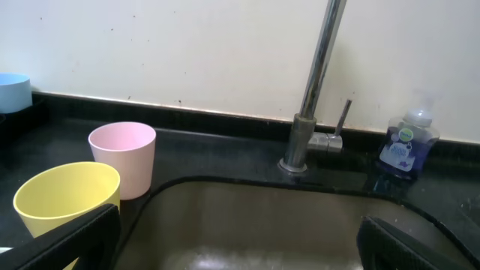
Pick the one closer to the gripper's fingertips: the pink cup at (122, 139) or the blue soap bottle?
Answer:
pink cup
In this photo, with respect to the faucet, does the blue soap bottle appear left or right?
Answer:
right
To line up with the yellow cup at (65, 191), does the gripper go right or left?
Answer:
left
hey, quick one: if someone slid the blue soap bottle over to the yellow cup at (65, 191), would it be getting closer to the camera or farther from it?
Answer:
closer
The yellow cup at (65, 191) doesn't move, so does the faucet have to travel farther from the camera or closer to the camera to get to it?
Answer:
closer
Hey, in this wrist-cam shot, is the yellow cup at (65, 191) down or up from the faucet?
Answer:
down
